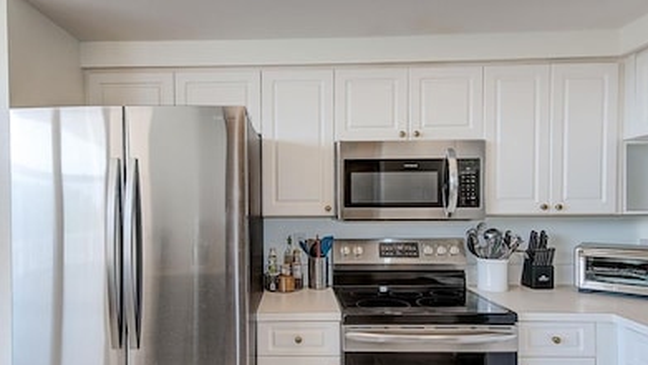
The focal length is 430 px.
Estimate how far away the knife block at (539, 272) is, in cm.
243.2
